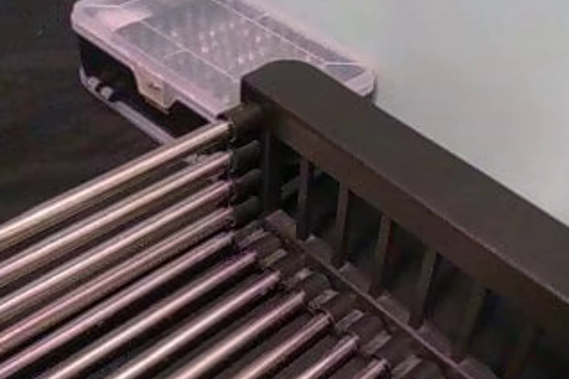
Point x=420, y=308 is 34 mm above the work surface.
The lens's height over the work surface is 247 mm.
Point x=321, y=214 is 38 mm above the work surface.
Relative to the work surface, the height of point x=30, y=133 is 0 mm.
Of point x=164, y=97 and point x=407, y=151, point x=407, y=151 is higher.
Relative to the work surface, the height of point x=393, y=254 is 48 mm.
